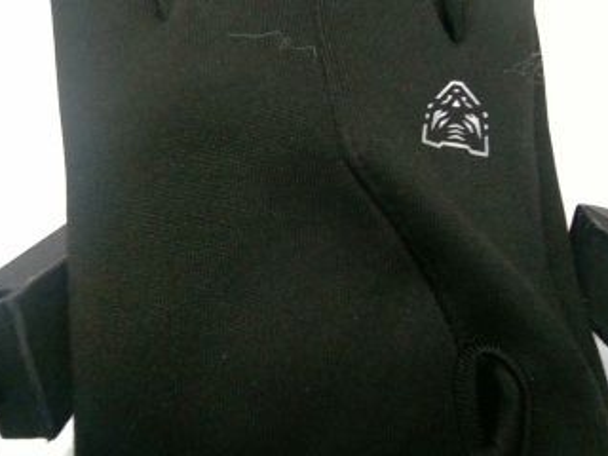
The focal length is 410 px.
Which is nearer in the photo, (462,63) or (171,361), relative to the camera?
(171,361)

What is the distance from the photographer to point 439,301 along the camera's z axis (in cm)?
8.0

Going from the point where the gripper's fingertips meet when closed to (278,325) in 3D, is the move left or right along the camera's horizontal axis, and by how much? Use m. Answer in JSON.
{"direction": "left", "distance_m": 0.022}

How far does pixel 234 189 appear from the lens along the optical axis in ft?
0.260

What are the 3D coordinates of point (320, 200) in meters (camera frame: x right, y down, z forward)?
(0.003, -0.005, 0.082)

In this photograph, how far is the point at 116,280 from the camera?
0.073m

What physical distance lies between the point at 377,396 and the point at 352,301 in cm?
1.8

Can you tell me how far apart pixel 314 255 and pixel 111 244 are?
3.7 cm

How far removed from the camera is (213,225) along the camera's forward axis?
3.06 inches

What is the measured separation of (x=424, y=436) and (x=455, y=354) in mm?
16

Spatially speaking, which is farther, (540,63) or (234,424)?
(540,63)

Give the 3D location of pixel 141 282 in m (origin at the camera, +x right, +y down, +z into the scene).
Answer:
(-0.028, 0.010, 0.074)

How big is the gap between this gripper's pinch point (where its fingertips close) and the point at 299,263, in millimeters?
37

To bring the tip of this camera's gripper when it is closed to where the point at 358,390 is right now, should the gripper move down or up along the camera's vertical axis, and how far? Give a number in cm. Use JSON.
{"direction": "down", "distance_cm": 2.4}

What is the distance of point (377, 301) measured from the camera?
79 millimetres

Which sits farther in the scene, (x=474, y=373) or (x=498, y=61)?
(x=498, y=61)

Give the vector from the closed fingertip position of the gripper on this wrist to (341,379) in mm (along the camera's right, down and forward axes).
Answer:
(-10, 21, -37)

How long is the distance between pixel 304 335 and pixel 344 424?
0.057ft

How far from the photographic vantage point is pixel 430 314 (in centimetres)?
8.0

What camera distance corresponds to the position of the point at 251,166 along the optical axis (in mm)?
80

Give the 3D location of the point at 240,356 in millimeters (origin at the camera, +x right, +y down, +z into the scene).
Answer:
(-11, 23, 74)

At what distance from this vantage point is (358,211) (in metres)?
0.082

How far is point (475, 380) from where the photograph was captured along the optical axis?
0.248ft

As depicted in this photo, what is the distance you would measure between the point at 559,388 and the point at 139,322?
76 mm

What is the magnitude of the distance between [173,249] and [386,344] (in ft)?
0.142
